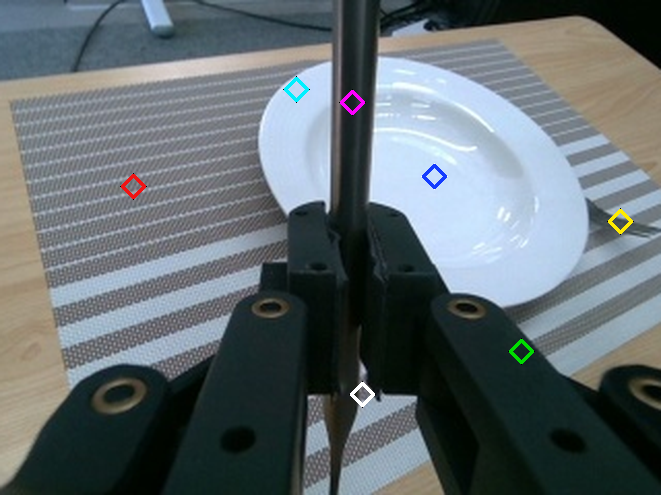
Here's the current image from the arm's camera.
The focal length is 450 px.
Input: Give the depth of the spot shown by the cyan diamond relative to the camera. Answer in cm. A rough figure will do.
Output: Approximately 30 cm
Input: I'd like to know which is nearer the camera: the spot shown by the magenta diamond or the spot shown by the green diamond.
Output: The spot shown by the green diamond
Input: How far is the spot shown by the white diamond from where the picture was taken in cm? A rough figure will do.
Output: Approximately 22 cm
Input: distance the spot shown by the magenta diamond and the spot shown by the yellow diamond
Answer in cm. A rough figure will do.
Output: Approximately 32 cm
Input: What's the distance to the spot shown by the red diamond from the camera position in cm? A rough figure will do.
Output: Approximately 27 cm
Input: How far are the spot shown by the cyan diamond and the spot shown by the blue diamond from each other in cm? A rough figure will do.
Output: Approximately 11 cm
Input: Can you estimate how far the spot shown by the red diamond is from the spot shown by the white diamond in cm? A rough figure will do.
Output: Approximately 18 cm
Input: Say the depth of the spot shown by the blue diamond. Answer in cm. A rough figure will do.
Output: Approximately 31 cm
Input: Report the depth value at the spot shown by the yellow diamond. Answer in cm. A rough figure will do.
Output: Approximately 33 cm
